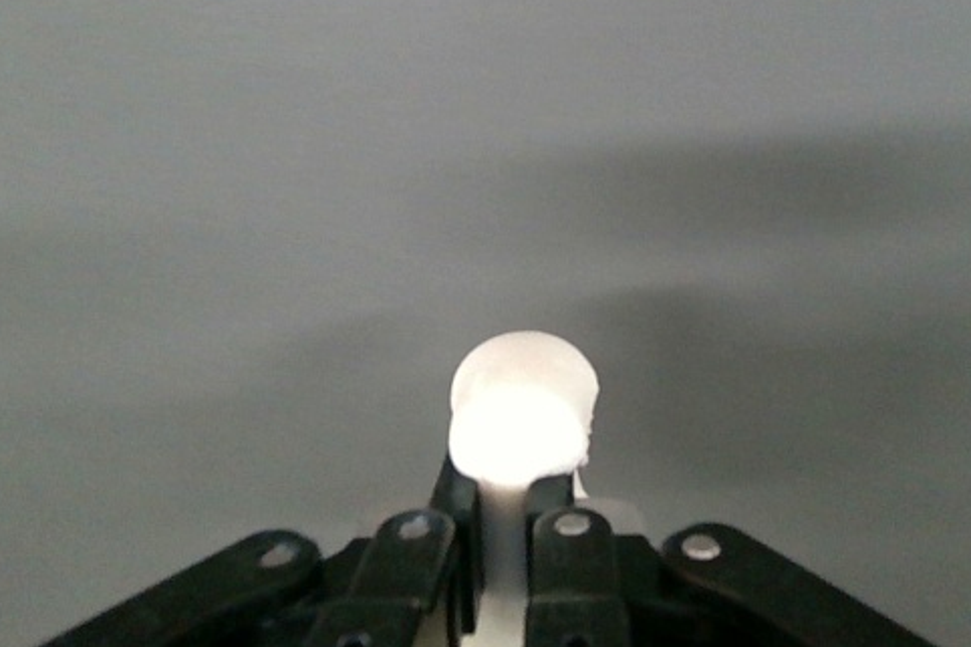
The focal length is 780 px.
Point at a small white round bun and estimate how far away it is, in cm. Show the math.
Pixel: (524, 390)
Edges: (452, 409), (593, 409)
Size in pixels = 593 - 452 = 141 px
Actual size ~ 2.6 cm
Distance = focal length * actual size / size in pixels = 780 * 2.6 / 141 = 14.4 cm
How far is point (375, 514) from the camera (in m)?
0.25
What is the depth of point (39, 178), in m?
0.23
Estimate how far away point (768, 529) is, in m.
0.25
